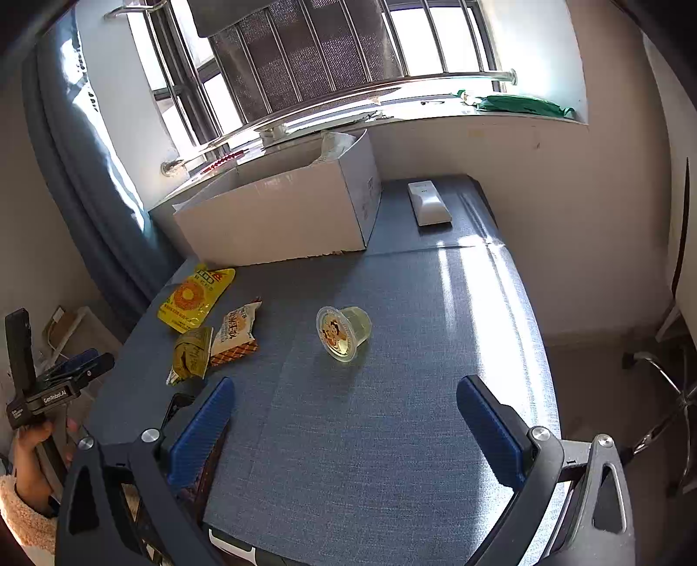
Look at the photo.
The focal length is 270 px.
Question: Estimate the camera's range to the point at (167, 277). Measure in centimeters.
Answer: Roughly 70.0 centimeters.

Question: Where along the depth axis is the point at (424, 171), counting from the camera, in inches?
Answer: 18.2 inches.

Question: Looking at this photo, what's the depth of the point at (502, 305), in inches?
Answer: I'd say 8.3 inches.

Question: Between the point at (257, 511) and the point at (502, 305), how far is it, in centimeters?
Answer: I'd say 26.2 centimeters.

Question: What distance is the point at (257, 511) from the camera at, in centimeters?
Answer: Looks like 14.1 centimeters.

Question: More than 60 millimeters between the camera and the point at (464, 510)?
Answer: yes

